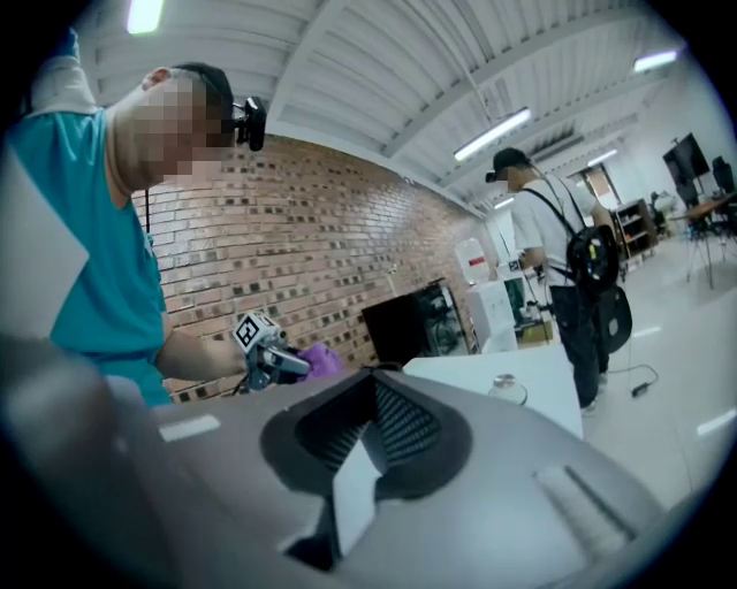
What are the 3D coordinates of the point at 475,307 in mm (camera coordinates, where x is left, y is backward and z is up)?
(-980, -1481, -184)

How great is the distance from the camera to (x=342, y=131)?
1.554 m

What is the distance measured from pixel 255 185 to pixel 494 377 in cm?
139.2

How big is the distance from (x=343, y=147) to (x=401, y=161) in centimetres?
131.0

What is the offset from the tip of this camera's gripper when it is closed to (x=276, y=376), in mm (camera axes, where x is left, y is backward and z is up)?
(179, -193, -123)

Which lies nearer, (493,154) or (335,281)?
(335,281)

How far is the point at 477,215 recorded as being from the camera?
14.626 ft

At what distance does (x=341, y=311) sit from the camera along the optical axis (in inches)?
38.23

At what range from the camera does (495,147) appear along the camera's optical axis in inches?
84.89

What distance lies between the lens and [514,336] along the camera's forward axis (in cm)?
136.2

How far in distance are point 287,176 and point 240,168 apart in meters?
0.303

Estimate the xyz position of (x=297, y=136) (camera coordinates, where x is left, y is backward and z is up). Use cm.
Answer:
(59.8, -109.5, 125.1)

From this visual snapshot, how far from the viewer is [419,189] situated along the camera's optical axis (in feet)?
7.332

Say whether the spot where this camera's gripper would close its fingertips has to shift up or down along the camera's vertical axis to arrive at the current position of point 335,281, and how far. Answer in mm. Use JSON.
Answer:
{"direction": "up", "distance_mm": 94}

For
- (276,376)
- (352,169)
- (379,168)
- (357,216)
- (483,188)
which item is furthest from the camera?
(483,188)

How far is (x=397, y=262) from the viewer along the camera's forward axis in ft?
4.640

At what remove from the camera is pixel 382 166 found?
1776 millimetres

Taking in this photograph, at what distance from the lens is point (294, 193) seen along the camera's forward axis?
0.966 meters

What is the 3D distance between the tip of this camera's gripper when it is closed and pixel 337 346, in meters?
0.850

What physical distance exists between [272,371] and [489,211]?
21.166ft

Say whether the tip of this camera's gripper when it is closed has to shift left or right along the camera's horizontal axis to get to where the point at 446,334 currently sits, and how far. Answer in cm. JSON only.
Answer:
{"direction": "right", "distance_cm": 39.3}

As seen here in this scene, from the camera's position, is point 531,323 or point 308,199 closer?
point 308,199

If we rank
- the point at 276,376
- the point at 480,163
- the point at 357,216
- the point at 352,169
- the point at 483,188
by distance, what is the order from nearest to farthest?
the point at 276,376 → the point at 357,216 → the point at 352,169 → the point at 480,163 → the point at 483,188

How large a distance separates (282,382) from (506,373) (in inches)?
22.94

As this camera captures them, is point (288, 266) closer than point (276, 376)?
No

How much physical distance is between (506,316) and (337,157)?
2.110m

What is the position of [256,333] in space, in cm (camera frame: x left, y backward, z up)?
(22.1, -29.5, -8.7)
